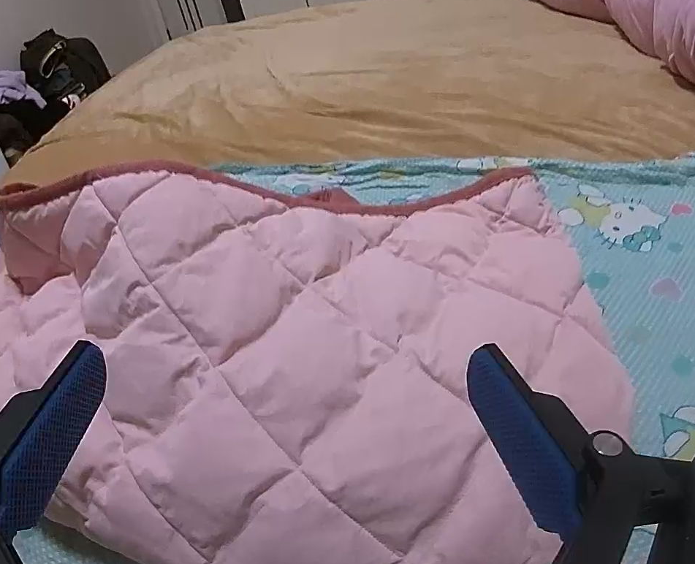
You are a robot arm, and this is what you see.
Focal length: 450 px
What is the depth value of the pink quilted jacket at (290, 365)?
a) 24.4 centimeters
b) 15.4 centimeters

a

Please tell me the depth of point (441, 350) as seen from the camera.
a) 24.5 centimeters
b) 15.7 centimeters
c) 60.1 centimeters
d) 38.4 centimeters

a

How much extra distance from the camera does point (316, 67) have compared with point (129, 277)?
a) 17.4 centimeters
b) 64.4 centimeters
c) 33.5 centimeters
d) 123.9 centimeters

b

